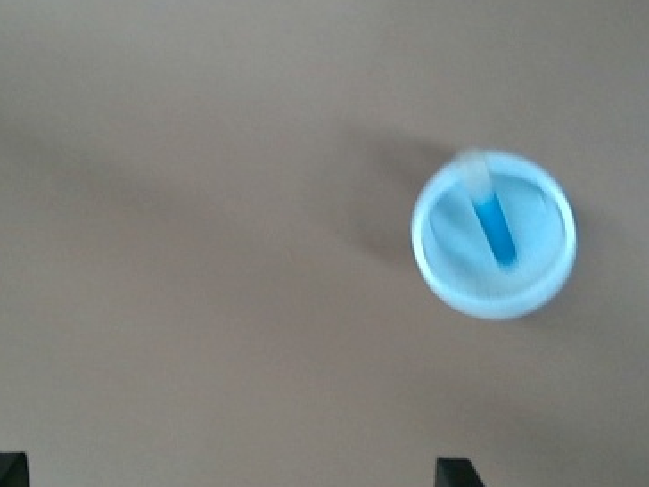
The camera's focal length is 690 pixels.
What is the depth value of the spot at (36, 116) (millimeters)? About 540 mm from the camera.
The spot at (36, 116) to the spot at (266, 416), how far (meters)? I get 0.304 m.
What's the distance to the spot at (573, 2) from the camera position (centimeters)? It's 45.3 cm away.
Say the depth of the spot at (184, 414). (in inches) Somewhere near 22.4 in.
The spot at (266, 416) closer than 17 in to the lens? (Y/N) N
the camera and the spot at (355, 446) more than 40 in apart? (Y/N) N
